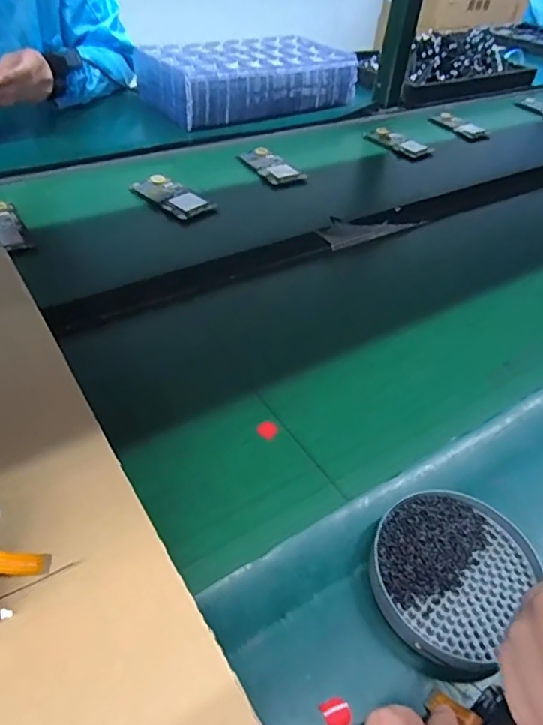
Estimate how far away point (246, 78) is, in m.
0.99
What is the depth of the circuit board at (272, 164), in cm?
83.6
